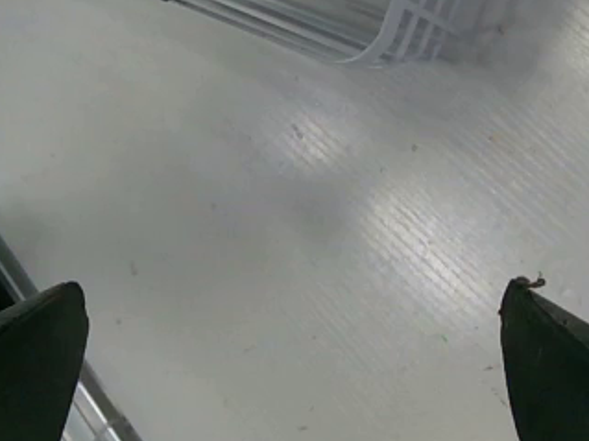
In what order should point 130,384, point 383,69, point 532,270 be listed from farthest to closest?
point 130,384 → point 383,69 → point 532,270

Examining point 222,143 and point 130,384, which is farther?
point 130,384

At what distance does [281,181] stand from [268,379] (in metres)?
0.122

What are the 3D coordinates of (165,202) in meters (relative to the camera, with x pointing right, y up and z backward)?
(-0.087, 0.013, -0.494)

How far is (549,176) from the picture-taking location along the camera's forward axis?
357 mm

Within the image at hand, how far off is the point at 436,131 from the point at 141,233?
0.224 metres

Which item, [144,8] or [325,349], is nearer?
[325,349]

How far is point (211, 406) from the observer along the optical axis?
1.555 ft

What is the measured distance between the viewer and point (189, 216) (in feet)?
1.583

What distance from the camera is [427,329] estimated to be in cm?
39.2

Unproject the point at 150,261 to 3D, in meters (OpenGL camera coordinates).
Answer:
(-0.098, -0.028, -0.502)

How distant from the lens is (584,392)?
101 mm

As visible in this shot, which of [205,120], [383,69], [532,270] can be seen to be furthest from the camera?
[205,120]

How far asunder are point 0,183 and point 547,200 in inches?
16.87

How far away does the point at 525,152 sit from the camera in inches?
14.30

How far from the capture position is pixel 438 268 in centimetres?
38.8

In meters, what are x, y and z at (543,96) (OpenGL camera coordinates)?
(0.124, 0.062, -0.358)

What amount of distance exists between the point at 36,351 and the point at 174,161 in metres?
0.370

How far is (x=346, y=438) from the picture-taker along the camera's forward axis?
420 millimetres

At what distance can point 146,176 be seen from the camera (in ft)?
1.648

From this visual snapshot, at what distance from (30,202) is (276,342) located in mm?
246

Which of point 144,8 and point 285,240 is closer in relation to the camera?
point 285,240

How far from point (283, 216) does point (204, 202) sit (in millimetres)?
62
